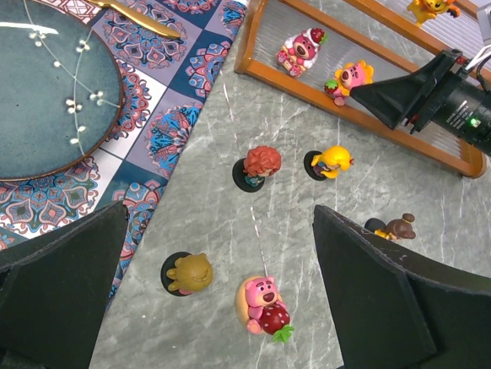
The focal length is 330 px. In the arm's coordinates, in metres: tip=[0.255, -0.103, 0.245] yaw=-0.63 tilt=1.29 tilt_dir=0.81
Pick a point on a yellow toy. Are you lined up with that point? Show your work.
Yellow toy: pixel (322, 165)
Going straight down, the gripper lands at: (139, 263)
Offset right in the picture ≈ 0.227 m
Offset up in the picture ≈ 0.140 m
Picture right, in the arm's axes = (cos(yaw), sin(yaw)) = (cos(-0.63), sin(-0.63)) = (0.808, -0.589)
Picture up, in the arm's axes = (-sin(yaw), cos(yaw)) = (0.589, 0.808)
Move = offset right * picture right + offset up * picture up = 0.227 * (0.808, -0.589) + 0.140 * (0.589, 0.808) = (0.266, -0.021) m
Goal = tip + move = (0.255, -0.103) + (0.266, -0.021) = (0.521, -0.124) m
Length of the move = sqrt(0.266^2 + (-0.021)^2) = 0.267 m
Lined up (within 0.02 m)? 0.267 >= 0.02, so no
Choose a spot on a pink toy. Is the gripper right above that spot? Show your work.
Pink toy: pixel (298, 53)
Going straight down, the gripper lands at: (139, 263)
Offset right in the picture ≈ 0.174 m
Offset up in the picture ≈ 0.286 m
Picture right, in the arm's axes = (cos(yaw), sin(yaw)) = (cos(-0.63), sin(-0.63)) = (0.808, -0.589)
Picture up, in the arm's axes = (-sin(yaw), cos(yaw)) = (0.589, 0.808)
Move = offset right * picture right + offset up * picture up = 0.174 * (0.808, -0.589) + 0.286 * (0.589, 0.808) = (0.309, 0.129) m
Goal = tip + move = (0.255, -0.103) + (0.309, 0.129) = (0.564, 0.026) m
Length of the move = sqrt(0.309^2 + 0.129^2) = 0.335 m
Lined up (within 0.02 m)? 0.335 >= 0.02, so no
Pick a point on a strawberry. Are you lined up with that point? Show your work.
Strawberry: pixel (273, 321)
Going straight down, the gripper lands at: (139, 263)
Offset right in the picture ≈ 0.132 m
Offset up in the picture ≈ -0.054 m
Picture right, in the arm's axes = (cos(yaw), sin(yaw)) = (cos(-0.63), sin(-0.63)) = (0.808, -0.589)
Picture up, in the arm's axes = (-sin(yaw), cos(yaw)) = (0.589, 0.808)
Move = offset right * picture right + offset up * picture up = 0.132 * (0.808, -0.589) + (-0.054) * (0.589, 0.808) = (0.075, -0.121) m
Goal = tip + move = (0.255, -0.103) + (0.075, -0.121) = (0.330, -0.224) m
Length of the move = sqrt(0.075^2 + (-0.121)^2) = 0.142 m
Lined up (within 0.02 m)? 0.142 >= 0.02, so no
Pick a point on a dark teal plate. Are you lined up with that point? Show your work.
Dark teal plate: pixel (24, 55)
Going straight down, the gripper lands at: (139, 263)
Offset right in the picture ≈ -0.151 m
Offset up in the picture ≈ 0.210 m
Picture right, in the arm's axes = (cos(yaw), sin(yaw)) = (cos(-0.63), sin(-0.63)) = (0.808, -0.589)
Picture up, in the arm's axes = (-sin(yaw), cos(yaw)) = (0.589, 0.808)
Move = offset right * picture right + offset up * picture up = -0.151 * (0.808, -0.589) + 0.210 * (0.589, 0.808) = (0.002, 0.259) m
Goal = tip + move = (0.255, -0.103) + (0.002, 0.259) = (0.257, 0.156) m
Length of the move = sqrt(0.002^2 + 0.259^2) = 0.259 m
Lined up (within 0.02 m)? 0.259 >= 0.02, so no
